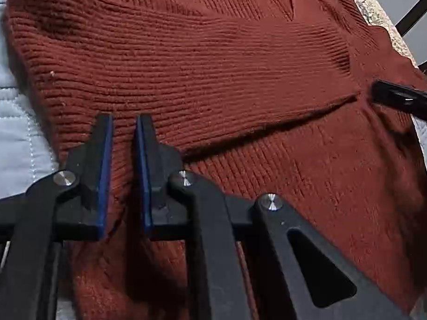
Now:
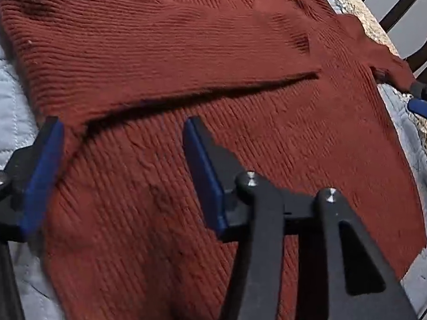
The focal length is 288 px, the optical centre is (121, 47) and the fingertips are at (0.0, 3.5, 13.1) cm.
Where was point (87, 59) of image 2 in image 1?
[123, 98]
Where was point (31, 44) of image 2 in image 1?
[53, 76]
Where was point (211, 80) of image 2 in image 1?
[263, 113]
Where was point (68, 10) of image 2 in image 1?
[96, 25]
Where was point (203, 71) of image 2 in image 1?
[254, 102]
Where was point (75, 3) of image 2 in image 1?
[105, 16]
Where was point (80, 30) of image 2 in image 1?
[113, 53]
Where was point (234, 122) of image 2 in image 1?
[287, 160]
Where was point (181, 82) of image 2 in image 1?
[232, 118]
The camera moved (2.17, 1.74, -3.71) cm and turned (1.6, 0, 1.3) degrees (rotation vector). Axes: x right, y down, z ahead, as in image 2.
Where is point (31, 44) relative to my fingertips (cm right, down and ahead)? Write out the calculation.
Match in image 1: (53, 76)
Lens distortion: small
With the camera's turn undone = (53, 76) rotated by (-1.6, 0, -1.3) degrees = (54, 86)
Shift in y = 86 - 44 = 42 px
Pixels from centre = 86 - 47 = 39 px
Depth = (focal length * move down - pixels from centre * move ahead) / shift = (288 * 1.74 - 39 * (-3.71)) / 42 = (501.12 - (-144.69)) / 42 = 645.81 / 42 = 15.4 cm
Right of the camera ~ -5.0 cm
Down from the camera ~ -0.2 cm
Offset = (right, down, depth) - fingertips = (-5.0, -0.2, 15.4) - (0.0, 3.5, 13.1) = (-5.0, -3.7, 2.3) cm
Between the fingers? no
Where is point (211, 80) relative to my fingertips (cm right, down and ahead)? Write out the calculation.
Match in image 1: (263, 113)
Lens distortion: too large to triangulate
Depth by eye ~ 18.0 cm
Right of the camera ~ 5.9 cm
Down from the camera ~ 2.2 cm
Offset = (right, down, depth) - fingertips = (5.9, 2.2, 18.0) - (0.0, 3.5, 13.1) = (5.9, -1.3, 4.9) cm
Between the fingers? no
